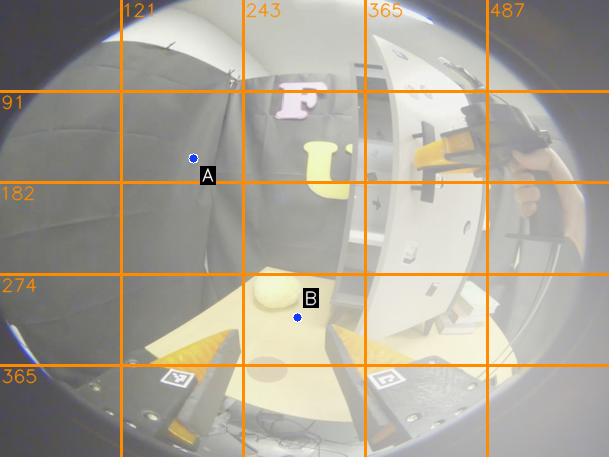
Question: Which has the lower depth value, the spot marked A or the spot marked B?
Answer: I'd say the spot marked B.

